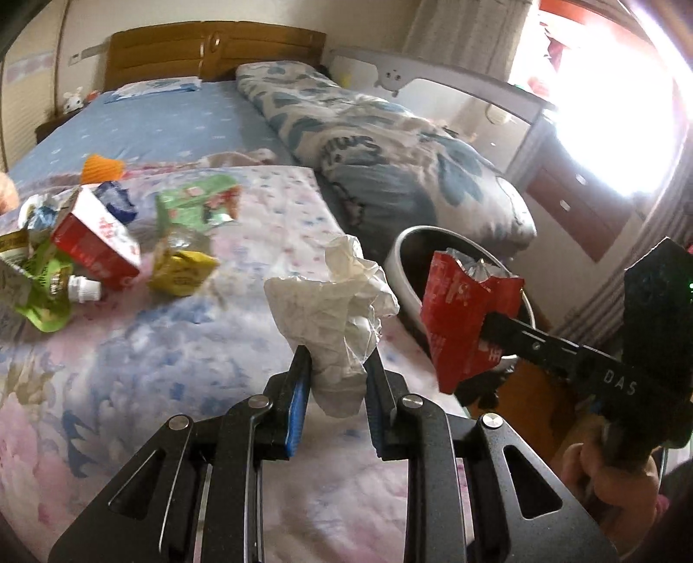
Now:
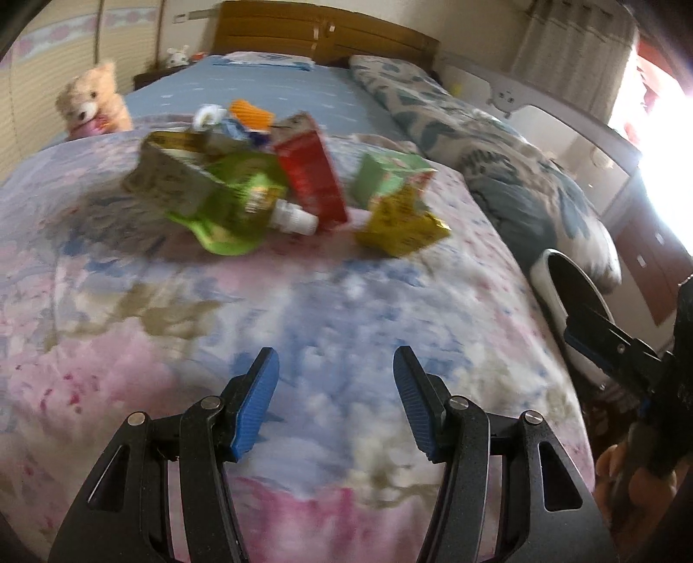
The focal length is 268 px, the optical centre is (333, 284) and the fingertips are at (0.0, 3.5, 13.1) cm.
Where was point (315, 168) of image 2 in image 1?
[86, 241]
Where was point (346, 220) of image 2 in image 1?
[138, 272]
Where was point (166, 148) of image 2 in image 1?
[5, 251]
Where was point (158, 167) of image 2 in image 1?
[4, 269]
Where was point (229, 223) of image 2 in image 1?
[49, 304]
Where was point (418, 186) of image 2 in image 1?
[223, 206]
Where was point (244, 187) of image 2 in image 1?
[43, 276]
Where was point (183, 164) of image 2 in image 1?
[10, 265]
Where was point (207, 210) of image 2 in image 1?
[32, 298]
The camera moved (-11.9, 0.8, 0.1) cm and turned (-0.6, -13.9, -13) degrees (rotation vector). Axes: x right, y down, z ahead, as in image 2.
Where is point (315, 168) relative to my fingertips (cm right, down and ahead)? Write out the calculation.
Same point in image 1: (86, 241)
Lens distortion: too large to triangulate
Depth by eye: about 16.2 cm
Right of the camera: about -1.2 cm
Down from the camera: about -7.5 cm
Offset = (right, down, depth) - fingertips = (-1.2, -7.5, 16.2) - (0.0, 3.5, 13.1) = (-1.2, -11.0, 3.1) cm
Between the fingers? no
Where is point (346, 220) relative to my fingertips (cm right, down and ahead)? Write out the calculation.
Same point in image 1: (138, 272)
Lens distortion: too large to triangulate
Depth by eye: about 20.6 cm
Right of the camera = (x - centre x) * depth / focal length = (346 - 333) * 20.6 / 268 = 1.0 cm
Down from the camera = (y - centre y) * depth / focal length = (220 - 284) * 20.6 / 268 = -4.9 cm
Offset = (right, down, depth) - fingertips = (1.0, -4.9, 20.6) - (0.0, 3.5, 13.1) = (1.0, -8.4, 7.5) cm
Between the fingers? no
